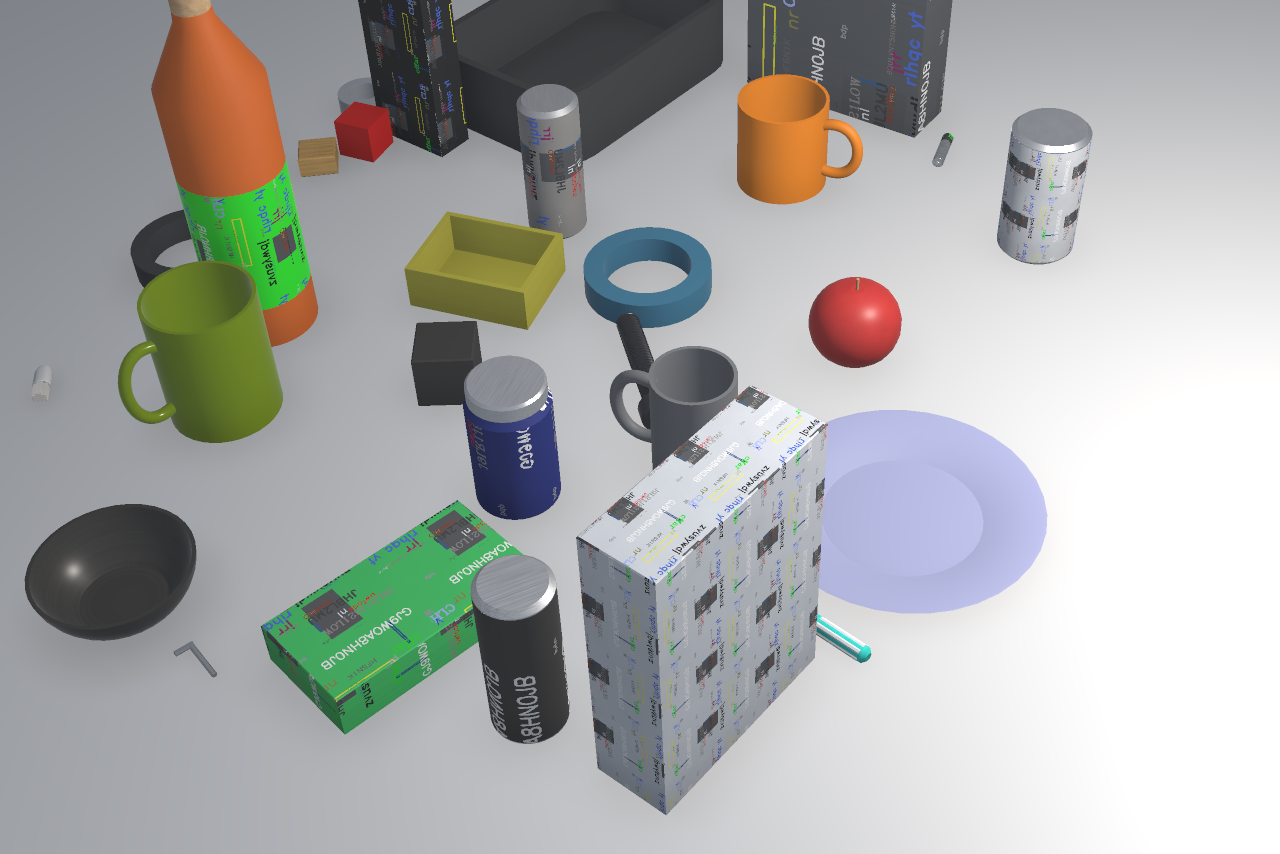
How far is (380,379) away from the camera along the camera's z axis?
4.461 ft

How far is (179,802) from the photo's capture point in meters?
1.065

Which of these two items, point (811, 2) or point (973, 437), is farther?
point (811, 2)

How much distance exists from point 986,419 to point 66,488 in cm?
71.9

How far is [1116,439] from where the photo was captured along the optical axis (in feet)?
4.187

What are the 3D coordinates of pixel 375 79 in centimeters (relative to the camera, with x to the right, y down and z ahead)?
(-25.4, -33.4, 158.8)

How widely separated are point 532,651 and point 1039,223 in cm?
63.9

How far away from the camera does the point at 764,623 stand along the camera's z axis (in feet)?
3.395

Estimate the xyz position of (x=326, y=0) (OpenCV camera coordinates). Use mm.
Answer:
(-347, -472, 1828)

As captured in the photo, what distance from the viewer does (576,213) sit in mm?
1475

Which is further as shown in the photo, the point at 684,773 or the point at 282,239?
the point at 282,239

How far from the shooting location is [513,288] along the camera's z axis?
1376 mm

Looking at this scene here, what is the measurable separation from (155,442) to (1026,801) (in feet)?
2.368

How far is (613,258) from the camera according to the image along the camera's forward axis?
144.3 centimetres

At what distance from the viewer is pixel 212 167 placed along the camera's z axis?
1269 mm

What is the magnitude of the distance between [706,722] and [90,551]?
0.486 meters

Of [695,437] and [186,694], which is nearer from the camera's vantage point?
[695,437]
